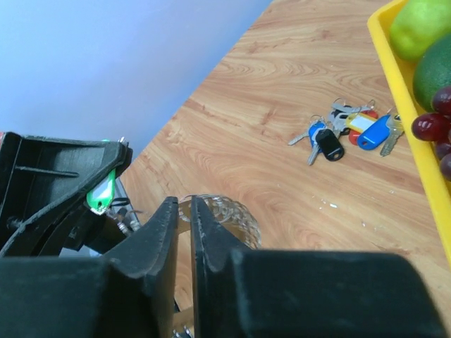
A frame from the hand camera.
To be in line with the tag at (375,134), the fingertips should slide 8.3 inches to the right.
